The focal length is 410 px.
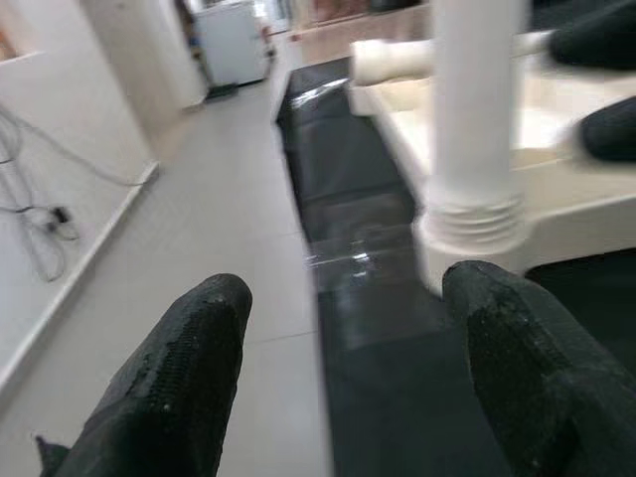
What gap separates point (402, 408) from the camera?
0.656 feet

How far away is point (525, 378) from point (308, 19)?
1.407 metres

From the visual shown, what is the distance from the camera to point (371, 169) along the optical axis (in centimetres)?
39.7

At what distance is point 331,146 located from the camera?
458mm

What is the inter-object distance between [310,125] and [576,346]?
49.1cm

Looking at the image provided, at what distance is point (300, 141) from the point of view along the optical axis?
492 mm

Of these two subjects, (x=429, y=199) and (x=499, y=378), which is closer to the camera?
(x=499, y=378)

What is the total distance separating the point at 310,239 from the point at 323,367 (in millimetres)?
124

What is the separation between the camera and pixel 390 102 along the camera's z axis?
445mm

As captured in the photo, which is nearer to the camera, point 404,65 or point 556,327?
point 556,327

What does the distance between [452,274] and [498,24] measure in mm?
122

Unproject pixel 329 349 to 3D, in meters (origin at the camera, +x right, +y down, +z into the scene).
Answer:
(0.005, 0.066, 0.240)

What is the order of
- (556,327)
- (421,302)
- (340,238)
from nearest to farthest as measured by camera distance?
1. (556,327)
2. (421,302)
3. (340,238)

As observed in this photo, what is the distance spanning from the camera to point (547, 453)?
6.2 centimetres

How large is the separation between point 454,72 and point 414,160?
5.61 inches

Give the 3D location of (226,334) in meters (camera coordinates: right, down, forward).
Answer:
(-0.019, 0.019, 0.082)

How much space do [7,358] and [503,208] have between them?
4.679 feet

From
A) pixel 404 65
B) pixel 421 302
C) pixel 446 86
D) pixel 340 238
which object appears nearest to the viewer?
pixel 446 86

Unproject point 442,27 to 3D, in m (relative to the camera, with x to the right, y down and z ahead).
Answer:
(0.052, -0.090, 0.172)

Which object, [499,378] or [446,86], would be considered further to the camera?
[446,86]

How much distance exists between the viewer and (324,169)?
418 millimetres

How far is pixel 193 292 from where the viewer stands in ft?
0.284

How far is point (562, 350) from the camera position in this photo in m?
0.062
